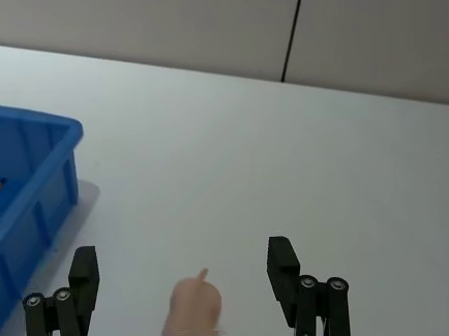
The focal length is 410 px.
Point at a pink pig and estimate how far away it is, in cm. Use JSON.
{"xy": [191, 307], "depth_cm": 21.9}
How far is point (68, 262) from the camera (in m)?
0.297
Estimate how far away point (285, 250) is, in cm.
16.7
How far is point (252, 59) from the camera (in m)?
0.523
